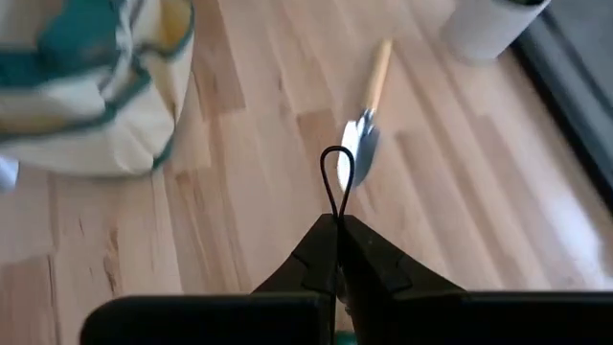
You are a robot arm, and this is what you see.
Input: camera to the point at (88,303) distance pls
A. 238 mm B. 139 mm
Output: A. 238 mm
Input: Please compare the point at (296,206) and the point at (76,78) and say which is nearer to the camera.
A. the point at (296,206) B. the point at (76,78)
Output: B. the point at (76,78)
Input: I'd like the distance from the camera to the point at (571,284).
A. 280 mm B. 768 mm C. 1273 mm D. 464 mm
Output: A. 280 mm
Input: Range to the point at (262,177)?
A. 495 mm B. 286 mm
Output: B. 286 mm
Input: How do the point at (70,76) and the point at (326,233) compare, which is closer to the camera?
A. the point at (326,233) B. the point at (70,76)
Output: A. the point at (326,233)
